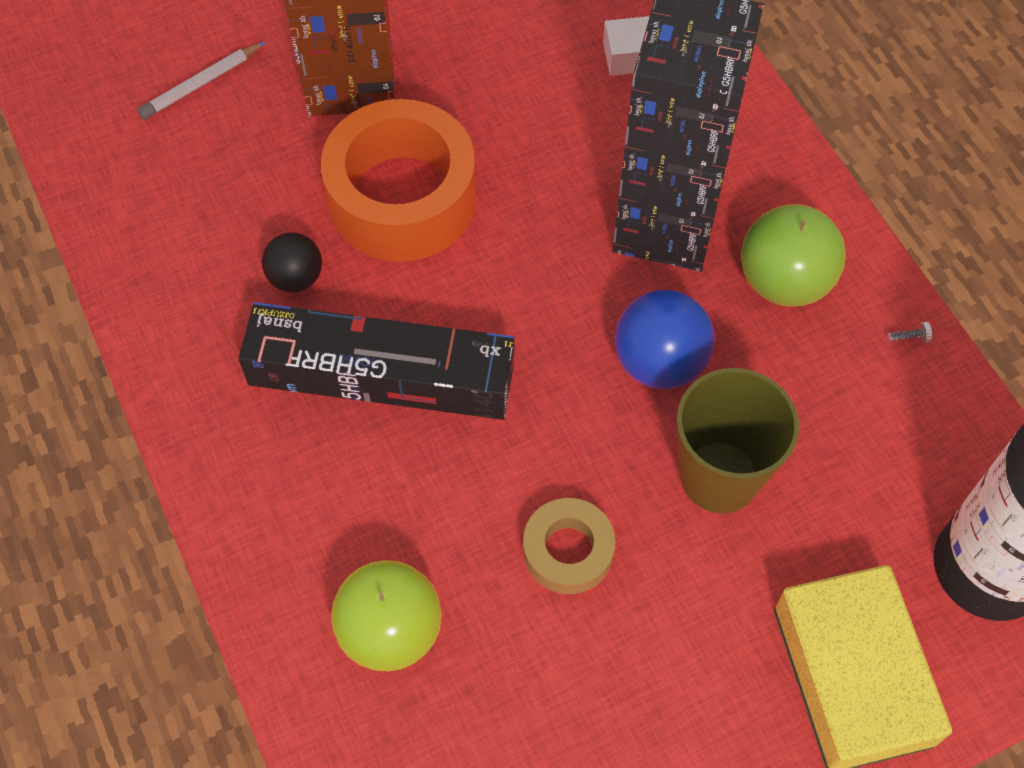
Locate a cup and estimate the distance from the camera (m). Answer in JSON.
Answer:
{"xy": [733, 437], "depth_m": 0.942}

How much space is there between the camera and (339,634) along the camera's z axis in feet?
2.78

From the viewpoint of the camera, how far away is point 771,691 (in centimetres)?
87.7

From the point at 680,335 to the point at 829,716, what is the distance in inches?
10.20

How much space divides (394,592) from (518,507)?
126mm

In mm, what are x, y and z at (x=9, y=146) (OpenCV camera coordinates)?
(-694, -328, 1925)

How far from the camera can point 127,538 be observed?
166.3 centimetres

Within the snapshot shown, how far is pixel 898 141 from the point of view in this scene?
1.93m

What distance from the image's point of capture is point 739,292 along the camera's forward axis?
1.01m

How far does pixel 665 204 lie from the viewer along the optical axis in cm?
95.5

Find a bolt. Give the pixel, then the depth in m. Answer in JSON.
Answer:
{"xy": [917, 333], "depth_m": 0.984}

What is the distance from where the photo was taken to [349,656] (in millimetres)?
855

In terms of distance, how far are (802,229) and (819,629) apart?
0.28m

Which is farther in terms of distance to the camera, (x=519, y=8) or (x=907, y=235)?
(x=907, y=235)

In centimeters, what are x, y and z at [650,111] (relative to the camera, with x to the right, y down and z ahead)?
(8.7, -17.1, 87.2)

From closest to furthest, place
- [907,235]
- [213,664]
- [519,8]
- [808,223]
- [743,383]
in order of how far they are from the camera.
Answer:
1. [743,383]
2. [808,223]
3. [519,8]
4. [213,664]
5. [907,235]

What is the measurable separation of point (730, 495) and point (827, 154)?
0.32m

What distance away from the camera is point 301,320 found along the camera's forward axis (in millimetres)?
952

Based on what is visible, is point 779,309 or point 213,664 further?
point 213,664
